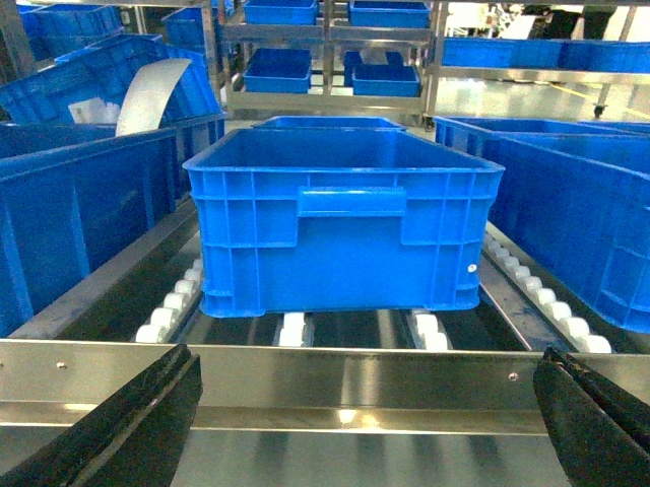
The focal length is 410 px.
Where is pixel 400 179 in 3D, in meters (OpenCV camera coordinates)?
(0.063, -0.070, 0.388)

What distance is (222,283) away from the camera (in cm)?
41.9

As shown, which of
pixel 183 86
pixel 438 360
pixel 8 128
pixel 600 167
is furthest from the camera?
pixel 183 86

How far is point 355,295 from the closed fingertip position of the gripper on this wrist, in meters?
0.343

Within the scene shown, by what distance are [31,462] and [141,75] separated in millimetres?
782

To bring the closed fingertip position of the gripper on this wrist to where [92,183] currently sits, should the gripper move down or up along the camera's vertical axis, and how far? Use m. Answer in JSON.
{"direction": "up", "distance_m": 0.107}

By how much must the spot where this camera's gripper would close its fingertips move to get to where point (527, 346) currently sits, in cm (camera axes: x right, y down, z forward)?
(16.7, 6.2, 26.9)

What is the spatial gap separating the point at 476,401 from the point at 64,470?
374 millimetres

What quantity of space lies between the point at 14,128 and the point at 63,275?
0.483 metres

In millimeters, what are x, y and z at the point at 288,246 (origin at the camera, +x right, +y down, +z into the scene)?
(-44, -7, 403)

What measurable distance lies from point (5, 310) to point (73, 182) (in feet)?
0.499

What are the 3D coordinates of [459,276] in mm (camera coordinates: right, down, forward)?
(136, 26, 443)

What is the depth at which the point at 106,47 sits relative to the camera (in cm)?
75.3

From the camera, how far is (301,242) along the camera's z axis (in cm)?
40.7

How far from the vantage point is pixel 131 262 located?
1.702 ft

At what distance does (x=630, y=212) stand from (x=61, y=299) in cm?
58.8

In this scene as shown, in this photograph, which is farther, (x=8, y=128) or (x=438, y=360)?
(x=8, y=128)

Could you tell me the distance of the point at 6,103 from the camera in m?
0.786

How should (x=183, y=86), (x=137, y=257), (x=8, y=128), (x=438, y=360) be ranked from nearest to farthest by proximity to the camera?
(x=438, y=360), (x=137, y=257), (x=8, y=128), (x=183, y=86)

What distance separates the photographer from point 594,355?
0.364m

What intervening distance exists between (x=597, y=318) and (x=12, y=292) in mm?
622

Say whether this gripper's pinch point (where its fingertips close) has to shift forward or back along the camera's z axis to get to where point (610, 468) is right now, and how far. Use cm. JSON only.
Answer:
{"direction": "back", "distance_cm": 2.5}

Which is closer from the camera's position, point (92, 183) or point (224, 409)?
point (224, 409)

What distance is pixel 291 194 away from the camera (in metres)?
0.384

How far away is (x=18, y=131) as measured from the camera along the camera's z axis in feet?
2.449

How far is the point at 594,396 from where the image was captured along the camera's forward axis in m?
0.081

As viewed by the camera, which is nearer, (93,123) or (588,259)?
(588,259)
